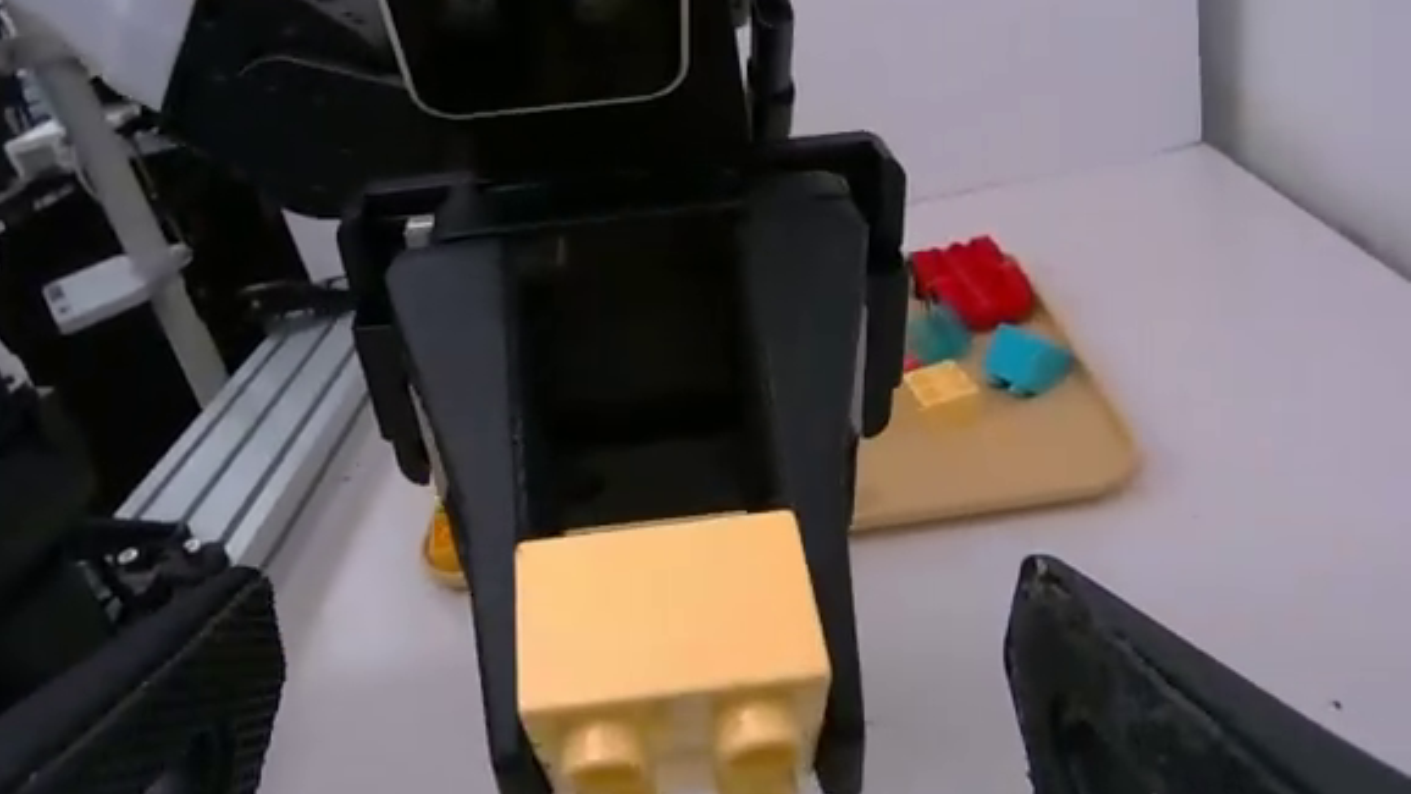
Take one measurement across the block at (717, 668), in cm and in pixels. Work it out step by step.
True span ~ 3.1 cm
Opposite edges: (518, 692), (826, 655)
Span in pixels = sqrt((826 - 518)**2 + (692 - 655)**2) = 310 px
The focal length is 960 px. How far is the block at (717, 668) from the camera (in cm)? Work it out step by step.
Depth = focal length * true span / span in pixels = 960 * 3.1 / 310 = 9.6 cm
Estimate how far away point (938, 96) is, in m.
0.78
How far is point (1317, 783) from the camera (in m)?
0.06
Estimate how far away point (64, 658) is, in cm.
41.9
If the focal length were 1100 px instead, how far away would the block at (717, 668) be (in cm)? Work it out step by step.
Depth = focal length * true span / span in pixels = 1100 * 3.1 / 310 = 11.0 cm
